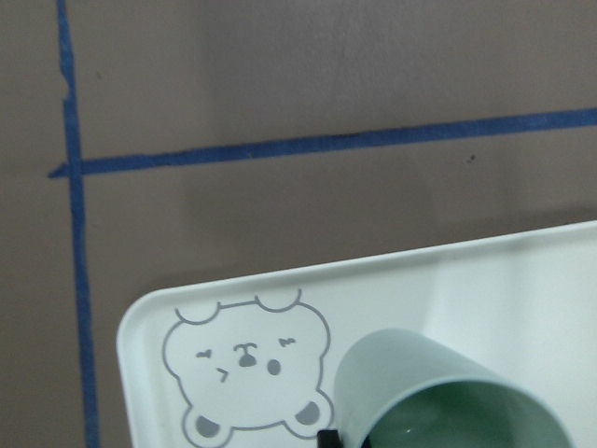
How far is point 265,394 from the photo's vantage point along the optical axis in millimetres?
258

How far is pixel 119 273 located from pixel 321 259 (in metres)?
0.126

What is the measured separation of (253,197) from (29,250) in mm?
148

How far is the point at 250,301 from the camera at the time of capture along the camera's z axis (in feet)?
0.846

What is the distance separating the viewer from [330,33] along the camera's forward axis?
25.6 centimetres

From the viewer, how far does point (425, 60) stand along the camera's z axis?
251 millimetres

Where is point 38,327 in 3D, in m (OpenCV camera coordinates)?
(-0.166, 0.066, 0.273)

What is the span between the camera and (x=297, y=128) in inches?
10.14

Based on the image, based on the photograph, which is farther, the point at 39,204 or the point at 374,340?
the point at 39,204

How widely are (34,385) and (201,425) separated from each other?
0.112 meters

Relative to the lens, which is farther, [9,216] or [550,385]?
[9,216]

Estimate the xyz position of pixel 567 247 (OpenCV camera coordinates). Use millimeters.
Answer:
(150, 14, 241)

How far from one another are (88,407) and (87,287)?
7.5 centimetres

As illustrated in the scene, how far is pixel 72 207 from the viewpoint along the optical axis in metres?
0.270

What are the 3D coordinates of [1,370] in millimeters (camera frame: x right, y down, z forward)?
(-192, 95, 276)

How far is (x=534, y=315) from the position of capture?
0.801ft

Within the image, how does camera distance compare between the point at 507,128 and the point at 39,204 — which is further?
the point at 39,204

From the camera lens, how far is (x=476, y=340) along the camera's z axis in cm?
24.7

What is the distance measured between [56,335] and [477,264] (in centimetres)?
26.1

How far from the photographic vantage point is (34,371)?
0.899ft

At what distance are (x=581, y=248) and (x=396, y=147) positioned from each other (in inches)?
4.61
